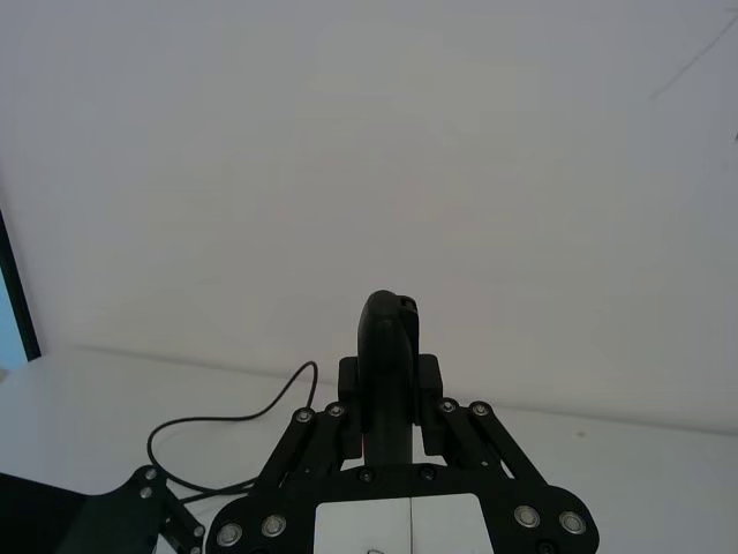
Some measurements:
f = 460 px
From the camera's point of view, which is nearer: the point at (529,369) or the point at (224,297)? the point at (529,369)
How far from the camera would you say the point at (392,28) is? 45.3 centimeters
For this image, determine the depth of the point at (236,34). 49.3 centimeters
Measure the straight-line distance from the point at (473,259) to the point at (529,369). 15.0 centimeters
distance camera the point at (473,259) 50.3 centimeters
